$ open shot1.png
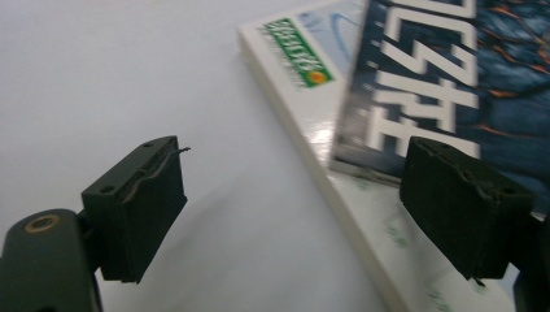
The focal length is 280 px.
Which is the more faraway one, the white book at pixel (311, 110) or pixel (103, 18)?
Pixel (103, 18).

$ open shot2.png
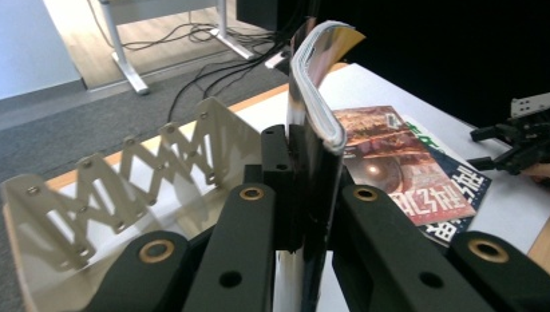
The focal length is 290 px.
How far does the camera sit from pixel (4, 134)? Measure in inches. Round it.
53 inches.

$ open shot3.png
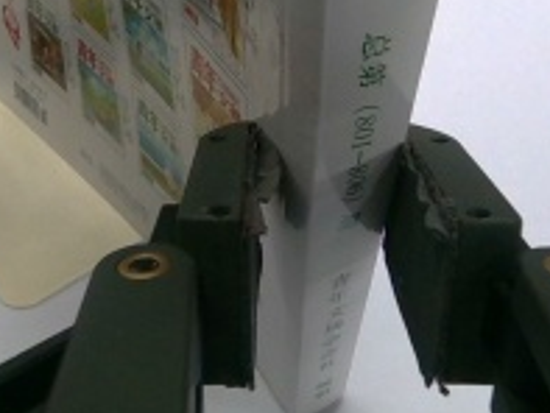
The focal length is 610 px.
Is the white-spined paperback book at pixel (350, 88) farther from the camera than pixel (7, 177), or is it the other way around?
Pixel (7, 177).

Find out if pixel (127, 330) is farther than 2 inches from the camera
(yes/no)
Yes.

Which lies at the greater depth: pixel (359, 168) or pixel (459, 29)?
Pixel (459, 29).

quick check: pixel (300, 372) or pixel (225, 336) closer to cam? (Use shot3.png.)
Pixel (225, 336).

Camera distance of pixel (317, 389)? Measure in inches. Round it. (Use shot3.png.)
6 inches.

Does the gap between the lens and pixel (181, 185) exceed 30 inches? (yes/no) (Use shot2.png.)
No.

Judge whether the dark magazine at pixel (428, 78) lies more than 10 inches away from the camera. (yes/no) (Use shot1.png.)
No.

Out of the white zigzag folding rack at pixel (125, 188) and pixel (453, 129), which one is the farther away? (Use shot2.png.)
Pixel (453, 129).

